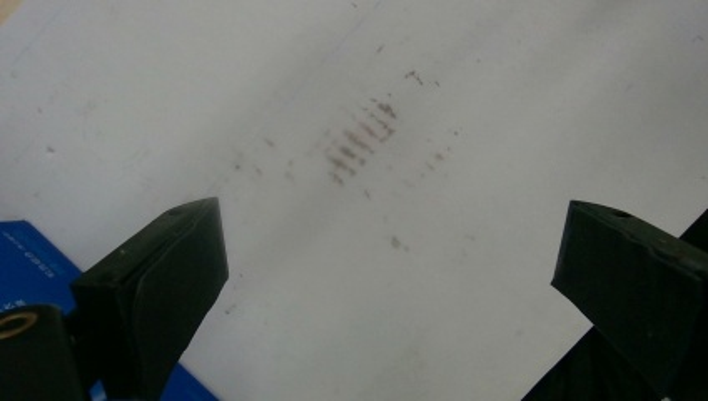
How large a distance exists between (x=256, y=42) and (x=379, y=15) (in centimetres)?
9.8

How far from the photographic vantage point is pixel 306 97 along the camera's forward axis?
0.920 ft

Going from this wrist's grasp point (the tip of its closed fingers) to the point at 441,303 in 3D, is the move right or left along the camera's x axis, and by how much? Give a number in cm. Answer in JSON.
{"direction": "right", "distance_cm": 6.0}

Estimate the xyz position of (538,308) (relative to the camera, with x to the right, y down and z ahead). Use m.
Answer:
(0.148, 0.086, 0.285)

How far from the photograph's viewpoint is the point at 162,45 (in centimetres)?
27.9

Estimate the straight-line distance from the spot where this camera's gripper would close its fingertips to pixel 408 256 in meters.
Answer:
0.178

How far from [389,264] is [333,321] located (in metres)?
0.063

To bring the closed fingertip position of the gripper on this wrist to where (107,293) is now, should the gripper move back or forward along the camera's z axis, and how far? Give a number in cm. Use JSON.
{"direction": "back", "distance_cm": 5.6}

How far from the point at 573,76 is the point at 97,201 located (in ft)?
1.267

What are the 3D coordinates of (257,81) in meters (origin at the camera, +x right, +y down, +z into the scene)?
(-0.073, -0.092, 0.280)

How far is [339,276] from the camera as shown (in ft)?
0.931

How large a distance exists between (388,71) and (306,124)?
0.248 feet

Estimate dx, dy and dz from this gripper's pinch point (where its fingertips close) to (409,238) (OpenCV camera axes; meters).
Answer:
(0.034, 0.023, 0.171)

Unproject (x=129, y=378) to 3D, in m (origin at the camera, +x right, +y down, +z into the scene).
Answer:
(-0.038, 0.030, 0.061)

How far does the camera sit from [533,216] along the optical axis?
283mm

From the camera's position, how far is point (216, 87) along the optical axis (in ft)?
0.919

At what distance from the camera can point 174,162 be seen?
282mm

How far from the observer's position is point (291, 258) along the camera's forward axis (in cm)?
28.3

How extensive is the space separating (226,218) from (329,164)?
0.091 m

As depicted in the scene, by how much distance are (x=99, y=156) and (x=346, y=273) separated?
0.704ft

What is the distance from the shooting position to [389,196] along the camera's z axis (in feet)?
0.926

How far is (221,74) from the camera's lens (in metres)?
0.280
